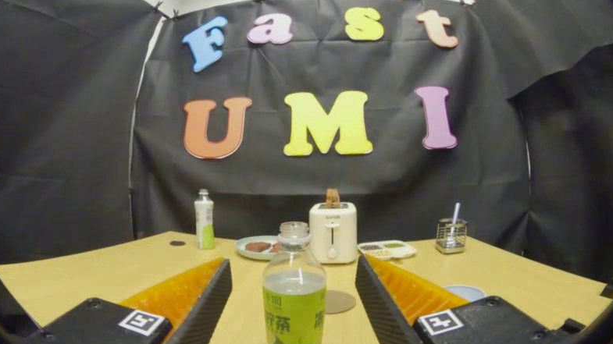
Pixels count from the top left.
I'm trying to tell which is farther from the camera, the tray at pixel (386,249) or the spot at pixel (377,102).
the spot at pixel (377,102)
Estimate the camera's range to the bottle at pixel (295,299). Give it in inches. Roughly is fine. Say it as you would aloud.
seven inches
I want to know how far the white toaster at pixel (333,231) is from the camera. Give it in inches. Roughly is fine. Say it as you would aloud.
twenty-four inches
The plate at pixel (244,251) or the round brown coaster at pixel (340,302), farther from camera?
the plate
